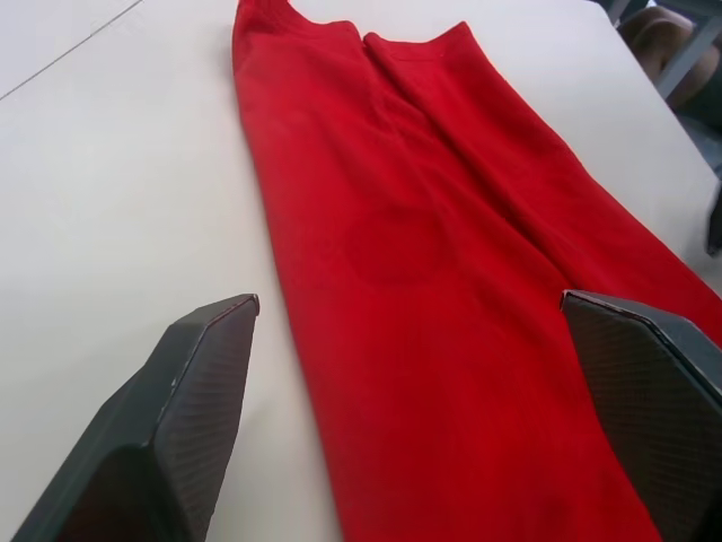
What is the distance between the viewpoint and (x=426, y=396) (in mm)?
137

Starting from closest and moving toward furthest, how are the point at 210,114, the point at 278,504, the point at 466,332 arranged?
the point at 278,504, the point at 466,332, the point at 210,114

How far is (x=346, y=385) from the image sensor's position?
13.8cm

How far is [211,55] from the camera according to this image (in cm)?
26.3

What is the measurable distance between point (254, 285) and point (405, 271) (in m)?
0.057

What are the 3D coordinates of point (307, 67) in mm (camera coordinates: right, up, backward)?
(-29, 111, -243)

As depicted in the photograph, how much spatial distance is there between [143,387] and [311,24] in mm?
277

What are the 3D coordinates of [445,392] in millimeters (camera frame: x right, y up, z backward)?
(27, -38, -139)

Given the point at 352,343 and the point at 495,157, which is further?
the point at 495,157

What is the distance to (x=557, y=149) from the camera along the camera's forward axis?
23.9cm

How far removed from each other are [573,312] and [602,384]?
1.7 centimetres

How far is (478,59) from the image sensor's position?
0.277m

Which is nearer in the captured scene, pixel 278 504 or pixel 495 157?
pixel 278 504

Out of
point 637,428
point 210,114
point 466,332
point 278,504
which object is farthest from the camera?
point 210,114

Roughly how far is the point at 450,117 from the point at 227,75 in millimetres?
129

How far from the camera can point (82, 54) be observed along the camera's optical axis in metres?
0.239

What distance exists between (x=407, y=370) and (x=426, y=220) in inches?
2.77

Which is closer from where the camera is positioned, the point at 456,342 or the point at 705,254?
the point at 456,342

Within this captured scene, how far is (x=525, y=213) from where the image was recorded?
202mm

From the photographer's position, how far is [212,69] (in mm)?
254

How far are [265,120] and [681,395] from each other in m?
0.199

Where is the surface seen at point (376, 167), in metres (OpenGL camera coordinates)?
(0.007, 0.043, -0.188)

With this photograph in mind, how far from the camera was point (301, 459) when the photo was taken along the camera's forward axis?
4.86 inches
